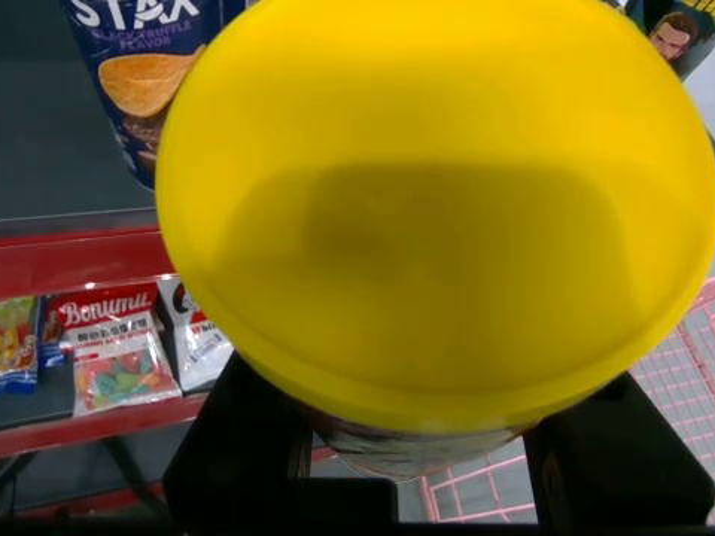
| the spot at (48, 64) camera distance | 356 mm |
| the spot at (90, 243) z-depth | 297 mm |
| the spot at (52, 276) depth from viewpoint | 305 mm |
